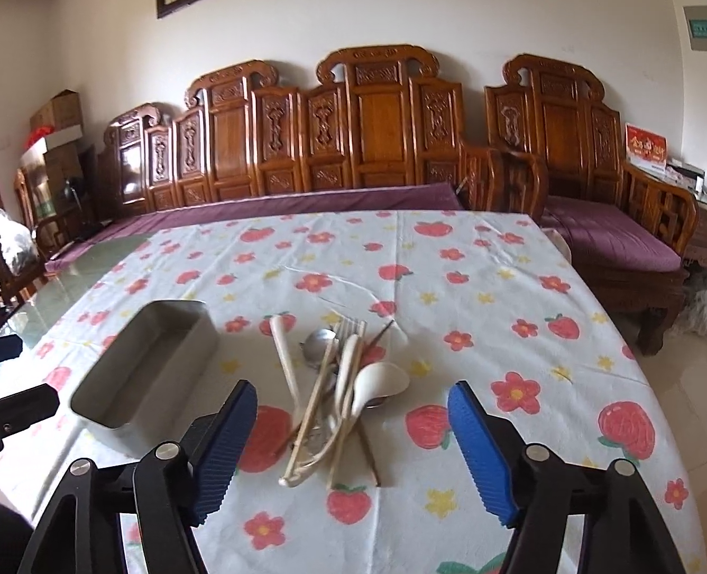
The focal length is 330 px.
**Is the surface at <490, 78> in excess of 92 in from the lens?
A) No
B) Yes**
A)

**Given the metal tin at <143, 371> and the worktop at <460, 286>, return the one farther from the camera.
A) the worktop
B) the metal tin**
A)

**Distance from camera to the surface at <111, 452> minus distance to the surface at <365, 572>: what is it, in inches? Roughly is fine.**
3 in.

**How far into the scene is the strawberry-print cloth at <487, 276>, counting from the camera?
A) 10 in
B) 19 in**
B)

